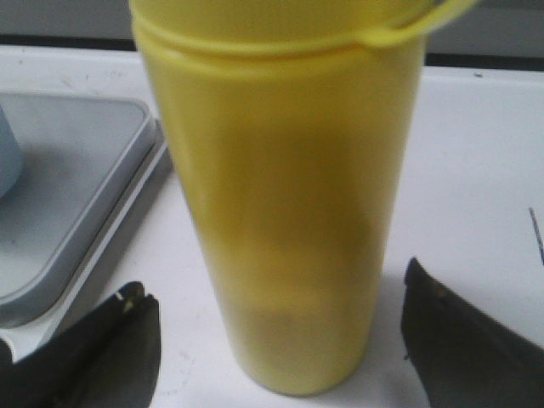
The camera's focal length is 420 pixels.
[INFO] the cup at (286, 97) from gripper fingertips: 2.5 in.
